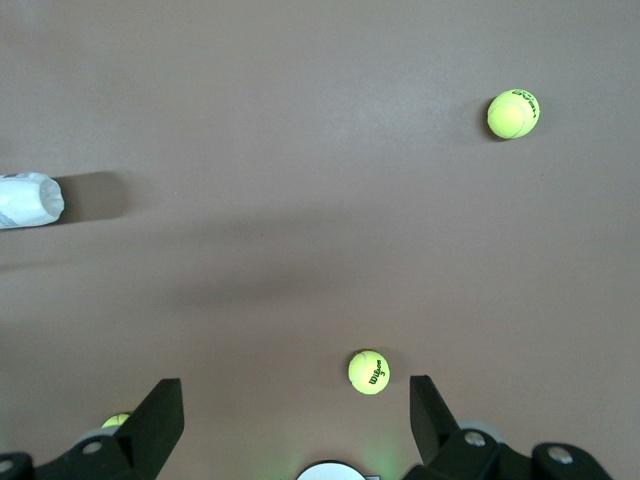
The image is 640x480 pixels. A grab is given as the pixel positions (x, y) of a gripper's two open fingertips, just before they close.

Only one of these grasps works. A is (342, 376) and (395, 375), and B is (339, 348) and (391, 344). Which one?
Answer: A

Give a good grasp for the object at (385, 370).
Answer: [[343, 373], [394, 367]]

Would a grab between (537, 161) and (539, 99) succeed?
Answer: No

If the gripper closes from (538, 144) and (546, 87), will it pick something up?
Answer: No

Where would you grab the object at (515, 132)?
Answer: [[507, 83], [513, 145]]

